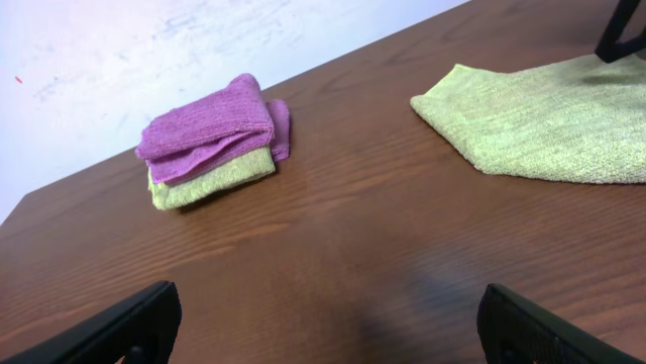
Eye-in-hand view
From the viewpoint of this photo, point <374, 193> is 0.321 m away.
The vector from point <58, 211> to point <615, 173> has a length of 0.722 m.
Point <327, 163> sits 0.381 m from the camera.
